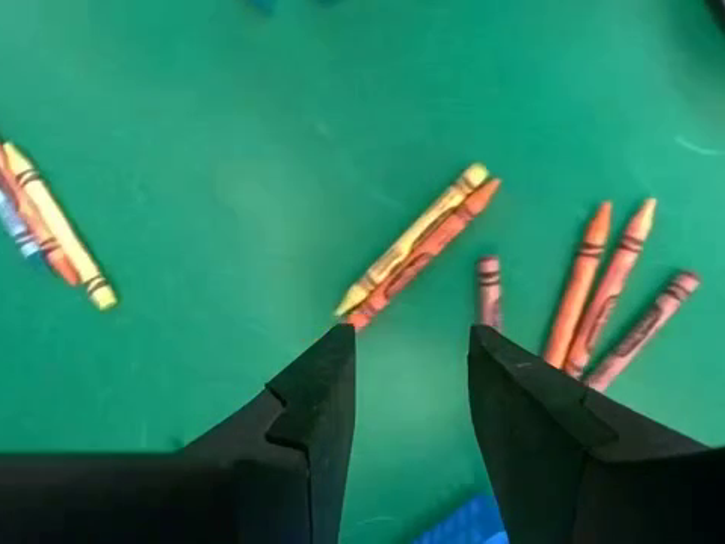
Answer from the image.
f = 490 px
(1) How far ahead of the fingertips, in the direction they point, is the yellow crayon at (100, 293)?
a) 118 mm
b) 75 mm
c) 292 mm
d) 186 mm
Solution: a)
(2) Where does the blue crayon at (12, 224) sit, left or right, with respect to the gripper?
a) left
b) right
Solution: a)
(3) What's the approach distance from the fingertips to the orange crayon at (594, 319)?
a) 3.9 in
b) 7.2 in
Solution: a)
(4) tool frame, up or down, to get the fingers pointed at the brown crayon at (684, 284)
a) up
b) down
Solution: b)
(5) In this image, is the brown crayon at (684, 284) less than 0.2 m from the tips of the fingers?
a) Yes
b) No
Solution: a)
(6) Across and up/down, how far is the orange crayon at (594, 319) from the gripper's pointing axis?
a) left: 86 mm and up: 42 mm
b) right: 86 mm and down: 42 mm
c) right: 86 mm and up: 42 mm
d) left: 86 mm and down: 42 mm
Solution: b)
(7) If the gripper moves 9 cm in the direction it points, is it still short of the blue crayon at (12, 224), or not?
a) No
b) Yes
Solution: b)
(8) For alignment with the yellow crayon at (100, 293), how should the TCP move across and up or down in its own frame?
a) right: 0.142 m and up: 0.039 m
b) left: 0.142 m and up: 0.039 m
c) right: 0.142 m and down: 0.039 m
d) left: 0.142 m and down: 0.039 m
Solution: d)
